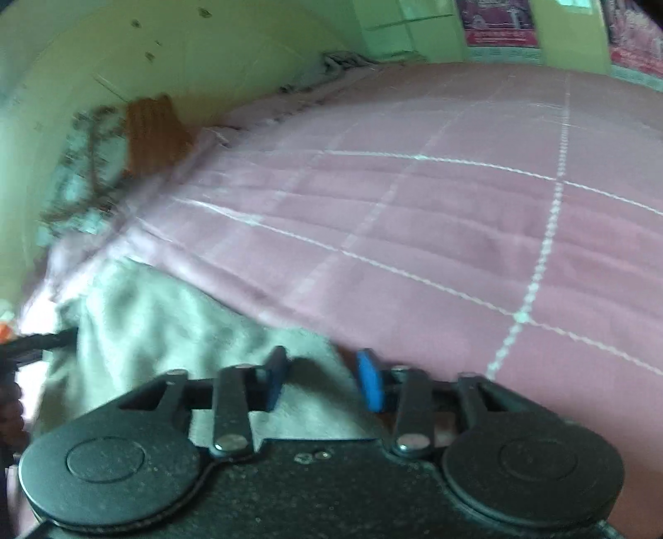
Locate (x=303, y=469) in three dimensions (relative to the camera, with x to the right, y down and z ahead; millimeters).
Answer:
(-3, 35, 51)

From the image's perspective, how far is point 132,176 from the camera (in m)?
0.648

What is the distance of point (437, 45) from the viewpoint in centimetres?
114.4

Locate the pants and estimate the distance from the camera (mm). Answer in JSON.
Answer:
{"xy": [166, 315], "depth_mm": 182}

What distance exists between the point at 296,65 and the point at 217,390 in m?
1.395

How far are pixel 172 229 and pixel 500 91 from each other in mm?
599

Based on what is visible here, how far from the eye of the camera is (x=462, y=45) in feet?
3.483

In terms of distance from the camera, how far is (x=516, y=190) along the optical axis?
0.208 metres

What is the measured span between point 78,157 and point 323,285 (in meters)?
0.783

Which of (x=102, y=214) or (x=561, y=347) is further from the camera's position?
(x=102, y=214)

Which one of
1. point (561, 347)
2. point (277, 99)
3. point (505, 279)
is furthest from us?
point (277, 99)

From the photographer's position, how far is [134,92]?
71.0cm

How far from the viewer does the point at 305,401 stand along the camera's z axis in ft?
0.408

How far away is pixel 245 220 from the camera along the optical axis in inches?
12.49

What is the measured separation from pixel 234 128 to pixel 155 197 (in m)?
0.272

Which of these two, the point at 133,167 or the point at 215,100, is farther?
the point at 215,100

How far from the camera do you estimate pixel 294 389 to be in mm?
129

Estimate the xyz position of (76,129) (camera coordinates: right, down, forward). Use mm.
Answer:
(-671, -415, 574)
